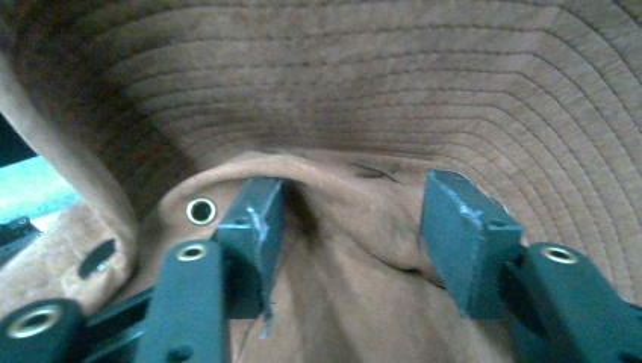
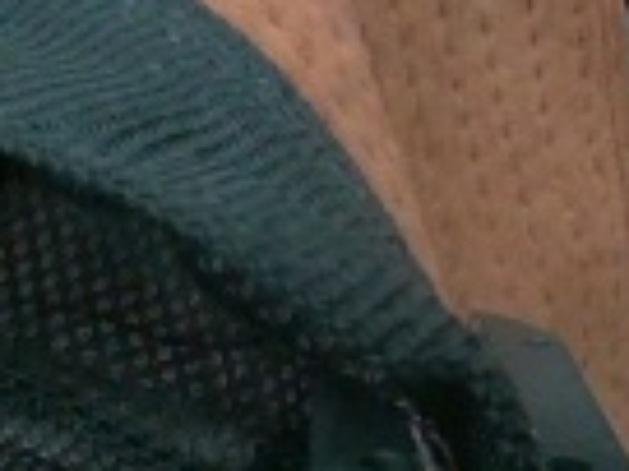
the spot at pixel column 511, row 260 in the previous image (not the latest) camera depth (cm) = 7.7
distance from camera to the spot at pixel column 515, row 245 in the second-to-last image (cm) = 7.6
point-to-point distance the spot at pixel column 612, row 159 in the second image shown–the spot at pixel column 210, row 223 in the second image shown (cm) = 10.3
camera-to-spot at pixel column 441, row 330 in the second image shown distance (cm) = 7.8
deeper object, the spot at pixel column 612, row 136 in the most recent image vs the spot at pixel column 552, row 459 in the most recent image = spot at pixel column 612, row 136 in the most recent image
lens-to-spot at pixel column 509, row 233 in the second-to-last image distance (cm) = 7.5
